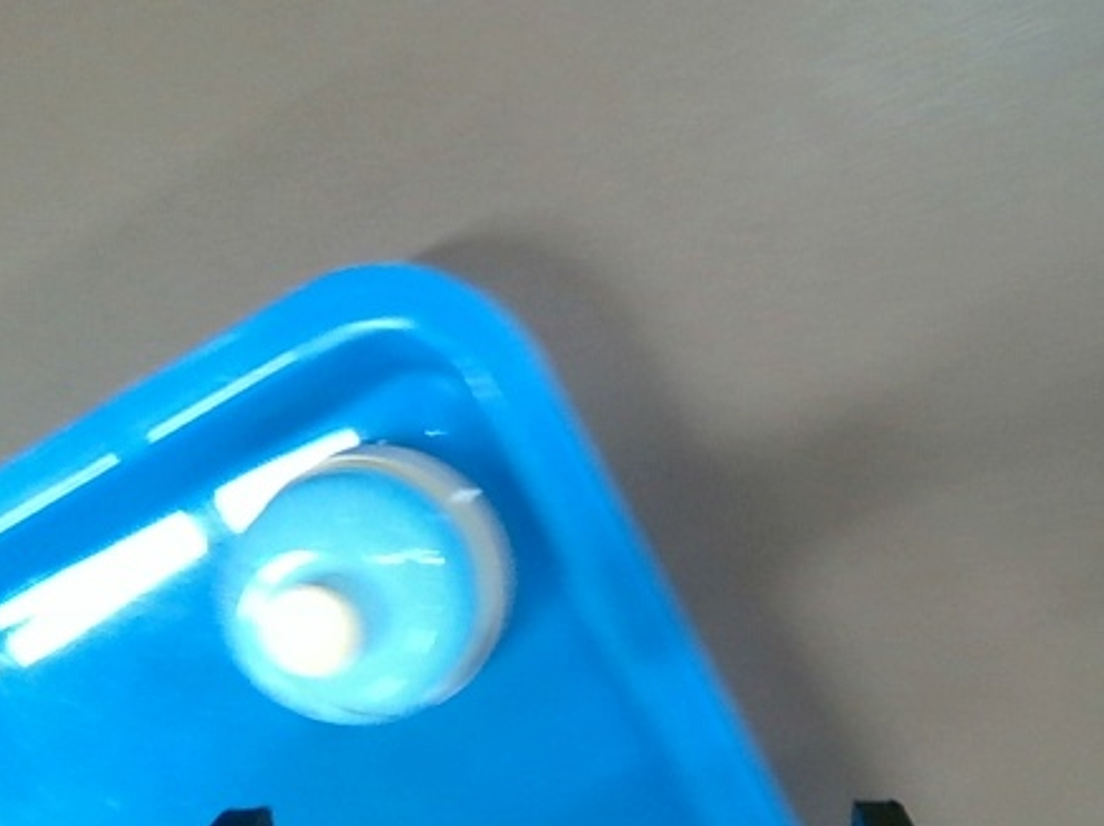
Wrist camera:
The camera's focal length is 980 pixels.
The physical width of the bell comes out to 2.5 in.
The bell sits 8.0 in from the camera.
